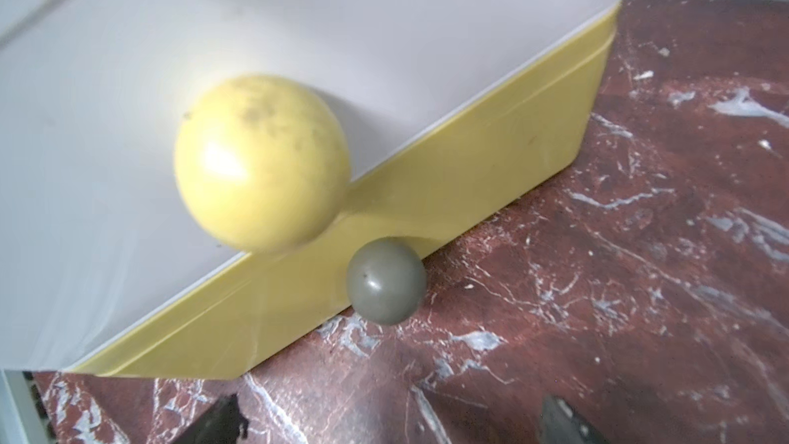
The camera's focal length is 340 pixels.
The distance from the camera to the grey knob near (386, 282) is 11.0 cm.
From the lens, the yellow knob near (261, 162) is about 4.7 cm away.
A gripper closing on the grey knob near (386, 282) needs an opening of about 2.8 cm.
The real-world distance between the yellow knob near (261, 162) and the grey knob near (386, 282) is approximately 7.0 cm.
